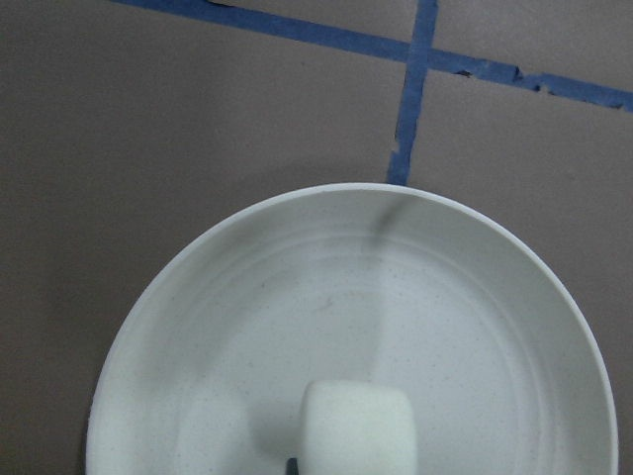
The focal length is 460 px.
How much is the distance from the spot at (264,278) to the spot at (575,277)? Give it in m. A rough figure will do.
0.14 metres
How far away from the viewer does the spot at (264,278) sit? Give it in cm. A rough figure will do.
19 centimetres
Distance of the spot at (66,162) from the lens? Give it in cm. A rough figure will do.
20 centimetres
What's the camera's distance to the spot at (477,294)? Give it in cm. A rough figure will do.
20 centimetres
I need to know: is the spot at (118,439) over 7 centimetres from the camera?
Yes
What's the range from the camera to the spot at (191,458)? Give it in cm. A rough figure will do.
19 centimetres
